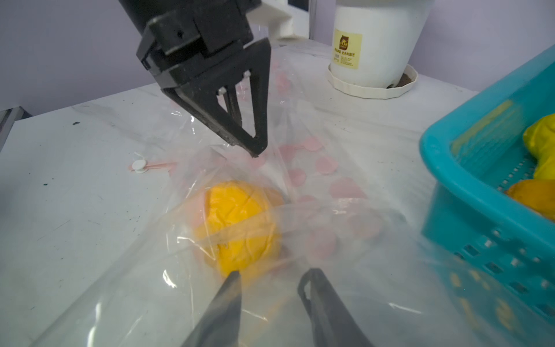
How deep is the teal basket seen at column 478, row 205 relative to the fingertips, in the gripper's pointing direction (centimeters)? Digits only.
0.5
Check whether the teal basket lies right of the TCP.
yes
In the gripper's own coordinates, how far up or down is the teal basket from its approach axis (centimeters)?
3.9 up
